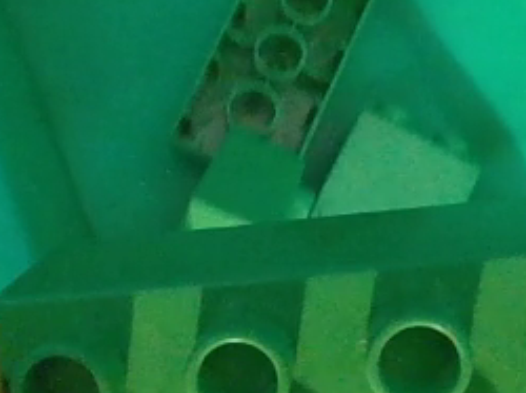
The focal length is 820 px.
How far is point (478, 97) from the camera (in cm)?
19.9
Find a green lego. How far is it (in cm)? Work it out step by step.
Location: (276, 61)
Edges: (224, 31), (332, 83)
Span in the image = √((332 - 224)² + (83 - 31)²) = 120 px
True span ≈ 3.0 cm
Distance from the camera = focal length × true span / span in the image = 820 × 3.0 / 120 = 20.5 cm
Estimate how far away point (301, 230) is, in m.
0.088
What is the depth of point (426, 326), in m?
0.075
